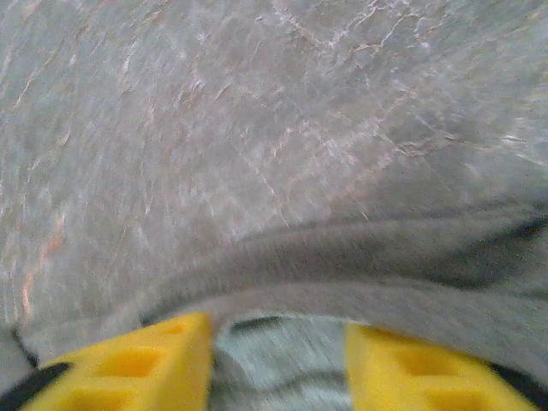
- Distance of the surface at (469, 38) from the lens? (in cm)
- About 10.8 centimetres.
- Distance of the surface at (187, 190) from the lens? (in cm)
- About 16.1 centimetres.
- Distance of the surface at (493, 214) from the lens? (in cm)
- About 11.2 centimetres.
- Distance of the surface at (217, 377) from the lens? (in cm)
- About 13.0 centimetres.
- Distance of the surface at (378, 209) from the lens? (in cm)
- About 12.8 centimetres.
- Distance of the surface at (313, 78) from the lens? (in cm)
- About 12.9 centimetres.
